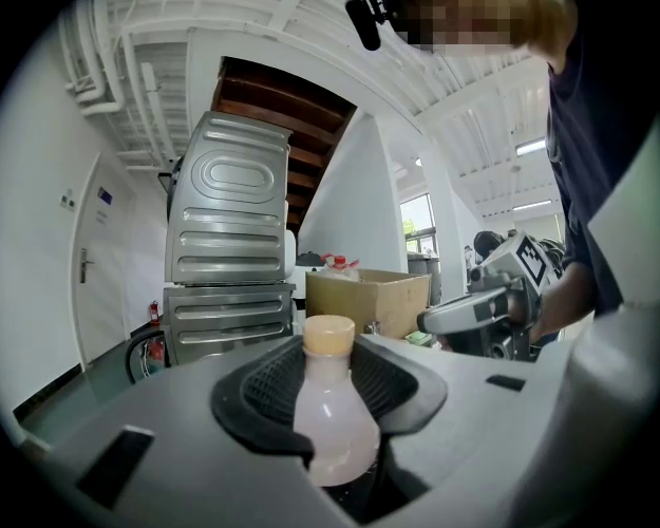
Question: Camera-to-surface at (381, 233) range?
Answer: 1.23 m

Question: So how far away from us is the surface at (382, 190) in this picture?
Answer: 1.20 m

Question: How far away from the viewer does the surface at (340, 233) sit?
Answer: 1.68 m

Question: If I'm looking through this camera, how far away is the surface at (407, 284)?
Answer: 0.69 m

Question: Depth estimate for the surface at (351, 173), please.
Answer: 1.51 m

